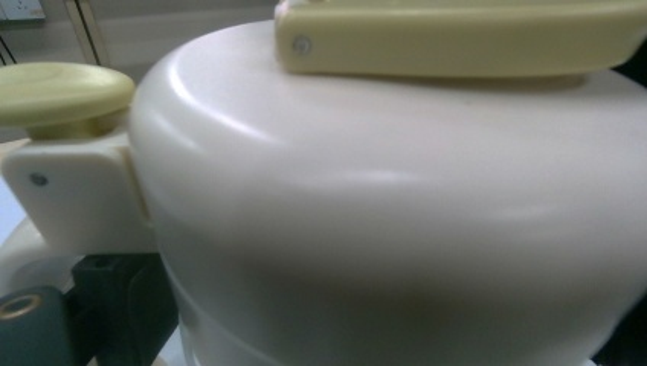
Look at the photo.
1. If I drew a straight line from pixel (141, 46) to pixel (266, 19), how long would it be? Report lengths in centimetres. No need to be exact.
52 centimetres
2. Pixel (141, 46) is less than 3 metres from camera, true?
Yes
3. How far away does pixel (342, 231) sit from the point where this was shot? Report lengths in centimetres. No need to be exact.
5 centimetres
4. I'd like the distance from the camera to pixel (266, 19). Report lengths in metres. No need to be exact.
1.43 metres
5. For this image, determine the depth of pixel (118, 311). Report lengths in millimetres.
64 millimetres
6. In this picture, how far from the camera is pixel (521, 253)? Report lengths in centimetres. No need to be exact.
5 centimetres
